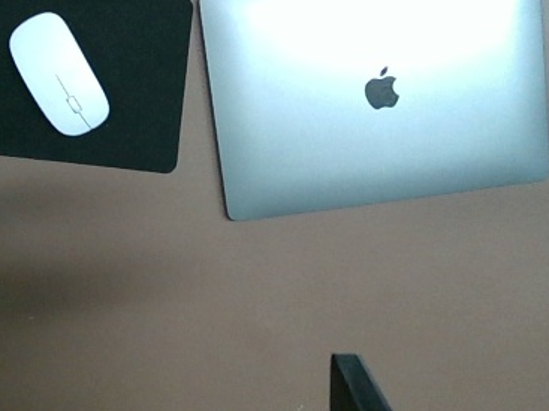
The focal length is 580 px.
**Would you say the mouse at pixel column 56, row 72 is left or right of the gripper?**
left

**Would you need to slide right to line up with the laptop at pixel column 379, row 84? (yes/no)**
Yes

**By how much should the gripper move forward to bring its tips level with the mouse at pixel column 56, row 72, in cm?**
35.2

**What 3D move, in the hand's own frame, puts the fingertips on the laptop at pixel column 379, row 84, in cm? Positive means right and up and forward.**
(17.3, 9.0, 37.0)

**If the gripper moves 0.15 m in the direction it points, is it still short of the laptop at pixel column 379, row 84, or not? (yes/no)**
Yes

